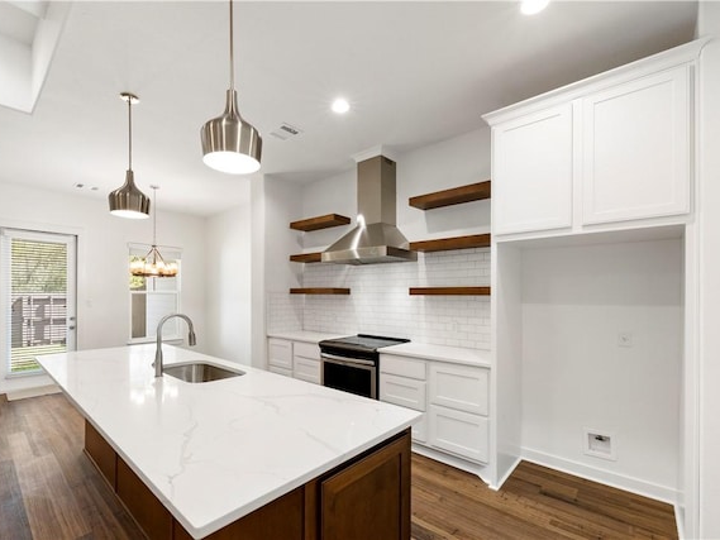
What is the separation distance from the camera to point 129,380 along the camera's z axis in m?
1.98

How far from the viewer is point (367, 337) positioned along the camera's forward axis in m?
3.85

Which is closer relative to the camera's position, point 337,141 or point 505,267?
point 505,267

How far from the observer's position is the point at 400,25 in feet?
6.19

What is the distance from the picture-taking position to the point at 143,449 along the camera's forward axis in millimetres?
1144

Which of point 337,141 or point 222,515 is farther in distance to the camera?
point 337,141

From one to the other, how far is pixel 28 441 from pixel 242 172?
11.3 feet

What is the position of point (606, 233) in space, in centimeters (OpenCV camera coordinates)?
(143, -21, 210)

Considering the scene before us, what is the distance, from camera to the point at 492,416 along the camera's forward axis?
247 centimetres

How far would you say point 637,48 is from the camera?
2.10m

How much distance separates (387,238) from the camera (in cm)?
329

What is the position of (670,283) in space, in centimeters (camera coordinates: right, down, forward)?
(199, 9, 233)

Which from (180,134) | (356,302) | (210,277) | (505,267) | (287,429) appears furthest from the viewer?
(210,277)

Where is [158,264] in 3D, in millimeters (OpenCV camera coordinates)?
(-2891, -72, 4869)

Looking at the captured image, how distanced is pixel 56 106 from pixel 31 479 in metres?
2.76

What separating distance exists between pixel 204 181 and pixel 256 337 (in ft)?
6.89

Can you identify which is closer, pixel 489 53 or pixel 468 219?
pixel 489 53

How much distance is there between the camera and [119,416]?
56.3 inches

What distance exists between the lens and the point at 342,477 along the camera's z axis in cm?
120

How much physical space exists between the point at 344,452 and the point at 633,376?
2299mm

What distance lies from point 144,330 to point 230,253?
1.89 m

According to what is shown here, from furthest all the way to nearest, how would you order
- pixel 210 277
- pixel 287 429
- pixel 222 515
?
1. pixel 210 277
2. pixel 287 429
3. pixel 222 515

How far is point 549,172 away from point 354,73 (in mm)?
1398
